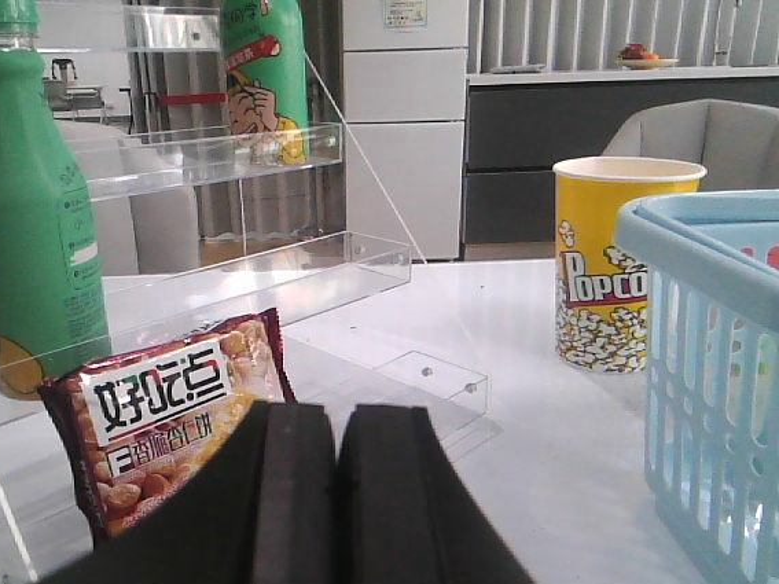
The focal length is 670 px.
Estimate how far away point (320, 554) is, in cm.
7.6
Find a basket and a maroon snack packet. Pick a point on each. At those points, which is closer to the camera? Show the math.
Basket: at (706, 246), depth ≈ 30.5 cm
Maroon snack packet: at (142, 418), depth ≈ 34.5 cm
Comparison: 30.5 < 34.5
Answer: basket
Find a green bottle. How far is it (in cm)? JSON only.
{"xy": [24, 205], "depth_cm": 33.2}
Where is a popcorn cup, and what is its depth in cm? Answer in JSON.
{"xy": [601, 281], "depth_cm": 57.4}
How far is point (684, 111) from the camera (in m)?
1.627
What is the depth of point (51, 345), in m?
0.355
